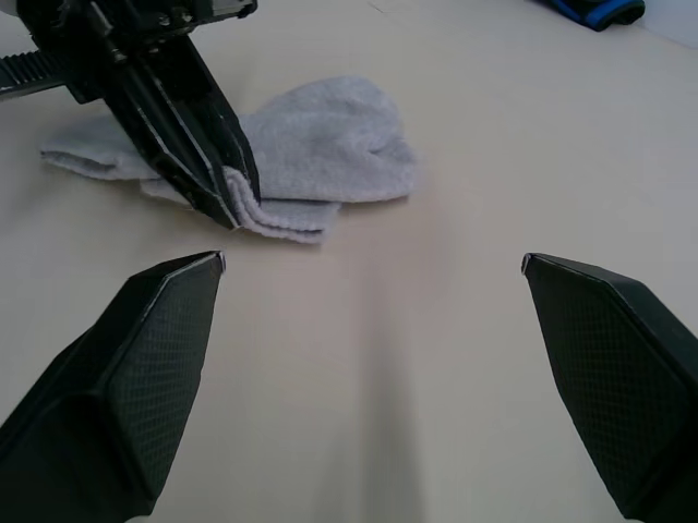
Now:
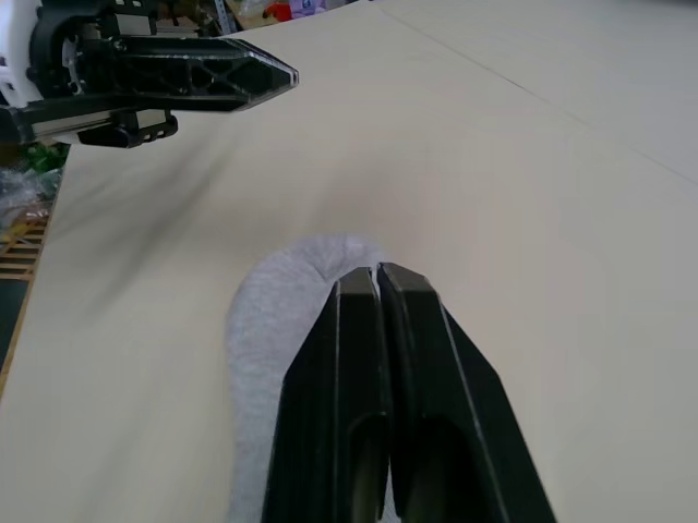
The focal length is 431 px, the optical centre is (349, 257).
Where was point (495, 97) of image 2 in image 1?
[361, 25]
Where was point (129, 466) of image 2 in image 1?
[25, 205]
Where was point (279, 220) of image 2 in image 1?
hidden
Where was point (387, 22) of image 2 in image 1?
out of view
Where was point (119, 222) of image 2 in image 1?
out of view
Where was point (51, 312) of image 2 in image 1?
out of view
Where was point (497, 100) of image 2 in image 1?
[362, 28]
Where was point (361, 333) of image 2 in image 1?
on the gripper
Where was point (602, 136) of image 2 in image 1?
[435, 62]
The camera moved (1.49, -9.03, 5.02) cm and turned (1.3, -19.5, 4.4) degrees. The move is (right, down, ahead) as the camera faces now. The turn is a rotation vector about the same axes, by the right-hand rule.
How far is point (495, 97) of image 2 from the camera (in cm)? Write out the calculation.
Same point in image 1: (361, 25)
Lens distortion: small
Corrected for the turn = (361, 25) rotated by (-1.3, 19.5, -4.4) degrees = (495, 17)
Parallax in y = 17 - 97 = -80 px
Pixels from centre = 17 - 257 = -240 px
Depth = (focal length × move down - pixels from centre × move ahead) / parallax = (431 × (-9.03) - (-240) × 5.02) / (-80) = (-3891.93 - (-1204.8)) / (-80) = -2687.13 / (-80) = 33.6 cm
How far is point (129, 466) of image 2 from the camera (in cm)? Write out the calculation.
Same point in image 1: (25, 205)
Lens distortion: small
Corrected for the turn = (25, 205) rotated by (-1.3, 19.5, -4.4) degrees = (212, 238)
Parallax in y = 238 - 466 = -228 px
Pixels from centre = 238 - 257 = -19 px
Depth = (focal length × move down - pixels from centre × move ahead) / parallax = (431 × (-9.03) - (-19) × 5.02) / (-228) = (-3891.93 - (-95.38)) / (-228) = -3796.55 / (-228) = 16.7 cm
